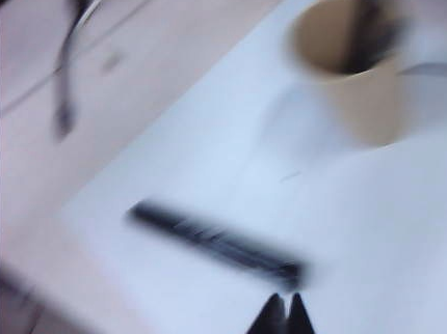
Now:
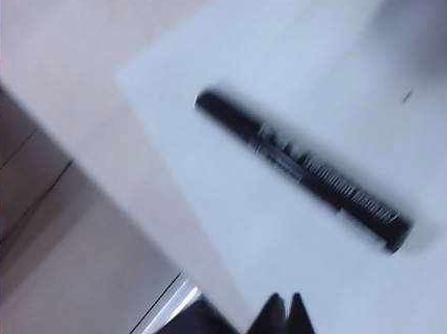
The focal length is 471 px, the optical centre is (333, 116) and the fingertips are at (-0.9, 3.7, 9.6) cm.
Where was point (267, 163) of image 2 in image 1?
[190, 249]
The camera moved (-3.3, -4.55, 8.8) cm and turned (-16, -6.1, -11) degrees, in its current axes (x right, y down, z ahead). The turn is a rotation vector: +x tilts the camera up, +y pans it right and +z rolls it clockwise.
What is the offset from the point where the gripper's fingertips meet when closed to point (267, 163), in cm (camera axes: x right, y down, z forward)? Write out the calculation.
Match in image 1: (190, 249)
Lens distortion: small
With the camera's turn undone = (190, 249) rotated by (16, 6.1, 11) degrees = (238, 90)
Shift in y = 90 − 163 = -73 px
Pixels from centre = 90 − 116 = -26 px
Depth = (focal length × move down − pixels from centre × move ahead) / shift = (471 × (-4.55) − (-26) × 8.8) / (-73) = (-2143.05 − (-228.8)) / (-73) = -1914.25 / (-73) = 26.2 cm
Right of the camera = (x − centre x) × depth / focal length = (267 − 333) × 26.2 / 471 = -3.7 cm
Down from the camera = (y − centre y) × depth / focal length = (163 − 116) × 26.2 / 471 = 2.6 cm
Offset = (right, down, depth) − fingertips = (-3.7, 2.6, 26.2) − (-0.9, 3.7, 9.6) = (-2.8, -1.1, 16.6) cm
If I closed now, would that point be between the fingertips? no
